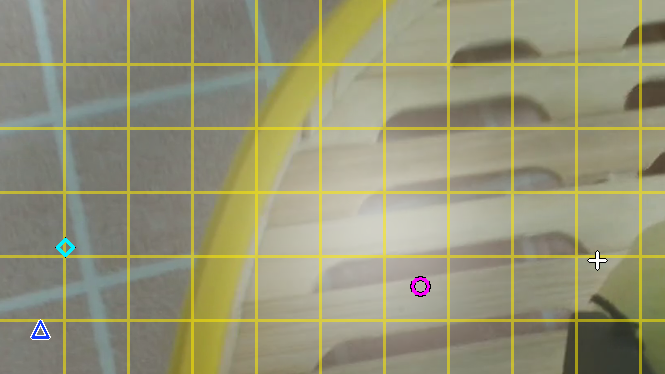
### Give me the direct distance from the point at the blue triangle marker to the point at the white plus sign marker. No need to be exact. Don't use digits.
Twelve centimetres

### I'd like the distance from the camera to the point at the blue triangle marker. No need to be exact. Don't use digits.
Seventeen centimetres

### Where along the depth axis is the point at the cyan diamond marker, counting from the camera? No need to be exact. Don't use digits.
Seventeen centimetres

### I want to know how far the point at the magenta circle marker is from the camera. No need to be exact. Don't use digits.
Fourteen centimetres

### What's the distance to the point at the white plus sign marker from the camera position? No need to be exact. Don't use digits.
Fourteen centimetres

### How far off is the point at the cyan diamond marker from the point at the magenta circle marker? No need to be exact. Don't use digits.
Nine centimetres

